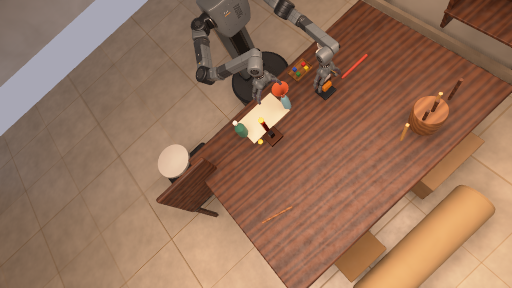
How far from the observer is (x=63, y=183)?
353.1 centimetres

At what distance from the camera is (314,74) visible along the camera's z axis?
218.7 centimetres

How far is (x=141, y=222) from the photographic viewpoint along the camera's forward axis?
3.058m

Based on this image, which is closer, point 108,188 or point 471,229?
point 471,229

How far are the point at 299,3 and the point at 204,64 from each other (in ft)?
6.704

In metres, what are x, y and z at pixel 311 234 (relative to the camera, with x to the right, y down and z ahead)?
(0.337, 0.550, 1.826)

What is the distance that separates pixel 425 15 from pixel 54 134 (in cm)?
440.2

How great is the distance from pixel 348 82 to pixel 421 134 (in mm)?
583

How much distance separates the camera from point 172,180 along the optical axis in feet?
8.360

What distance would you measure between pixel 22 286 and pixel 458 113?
14.207 feet

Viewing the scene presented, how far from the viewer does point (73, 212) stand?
3.348 m

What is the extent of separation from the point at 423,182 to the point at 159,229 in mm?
2370

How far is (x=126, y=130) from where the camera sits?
352.3cm

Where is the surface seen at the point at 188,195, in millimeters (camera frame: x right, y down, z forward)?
(-483, 368, 2147)

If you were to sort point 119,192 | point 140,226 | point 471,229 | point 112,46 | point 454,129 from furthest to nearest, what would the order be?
1. point 112,46
2. point 119,192
3. point 140,226
4. point 471,229
5. point 454,129

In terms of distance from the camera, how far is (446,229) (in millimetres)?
2046

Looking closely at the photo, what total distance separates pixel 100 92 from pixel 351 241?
11.602 feet

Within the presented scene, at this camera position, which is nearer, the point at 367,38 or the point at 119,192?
the point at 367,38

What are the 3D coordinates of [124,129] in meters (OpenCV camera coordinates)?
(-1.549, -0.171, 3.537)

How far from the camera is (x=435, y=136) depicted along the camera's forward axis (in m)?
1.809

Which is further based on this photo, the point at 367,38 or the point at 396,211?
the point at 396,211

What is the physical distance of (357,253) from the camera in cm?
215.0

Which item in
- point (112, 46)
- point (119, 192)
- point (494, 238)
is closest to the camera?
point (494, 238)
